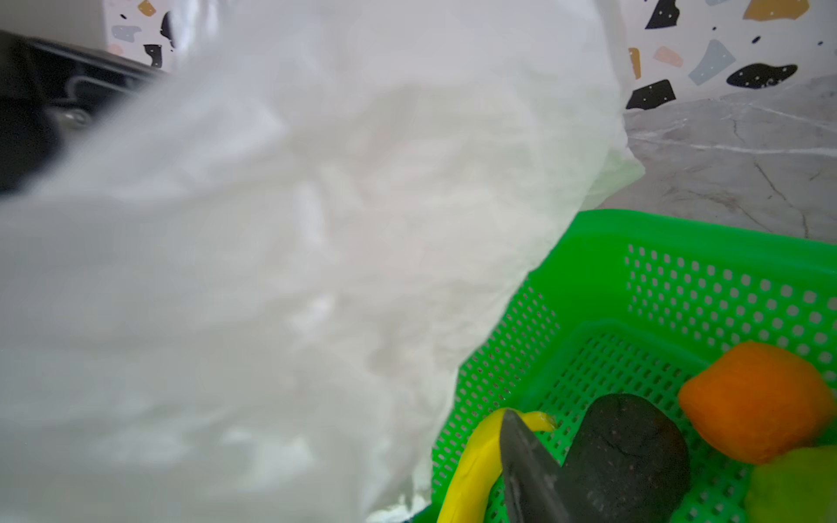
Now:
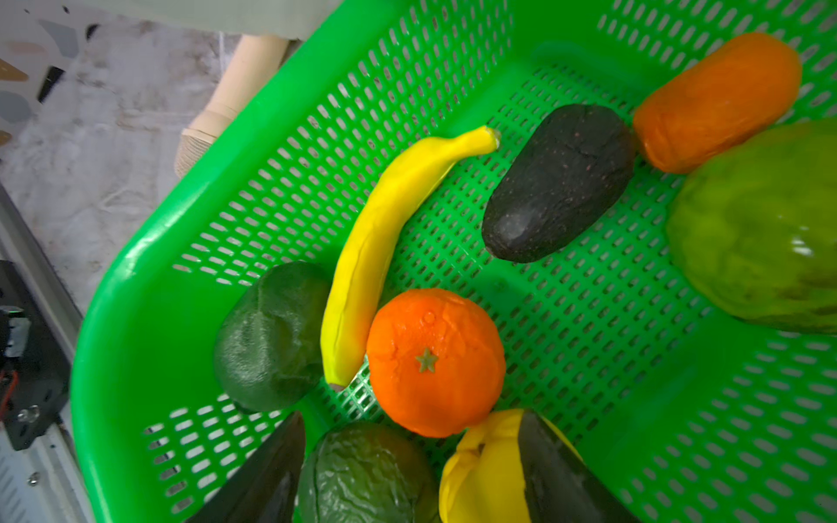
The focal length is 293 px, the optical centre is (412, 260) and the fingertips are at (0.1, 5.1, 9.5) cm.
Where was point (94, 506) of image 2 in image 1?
out of view
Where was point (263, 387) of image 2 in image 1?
out of view
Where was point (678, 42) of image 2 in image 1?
[700, 329]
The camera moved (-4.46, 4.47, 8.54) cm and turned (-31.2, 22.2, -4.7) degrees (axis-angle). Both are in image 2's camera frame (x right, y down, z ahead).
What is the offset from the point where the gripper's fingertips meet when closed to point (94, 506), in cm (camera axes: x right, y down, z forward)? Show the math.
In image 1: out of view, so can't triangulate
Depth ≈ 12.1 cm
Right of the camera ≈ -13.2 cm
Down from the camera ≈ 9.5 cm
Offset = (right, down, depth) − fingertips = (-13.2, 9.5, 12.1) − (0.1, 5.1, 9.5) = (-13.3, 4.4, 2.6) cm
Between the fingers? no
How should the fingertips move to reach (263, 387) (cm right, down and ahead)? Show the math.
In image 1: out of view, so can't triangulate
Depth ≈ 15.3 cm
Right of the camera ≈ -7.8 cm
Down from the camera ≈ 6.2 cm
Offset = (right, down, depth) − fingertips = (-7.8, 6.2, 15.3) − (0.1, 5.1, 9.5) = (-7.9, 1.1, 5.8) cm
Between the fingers? no
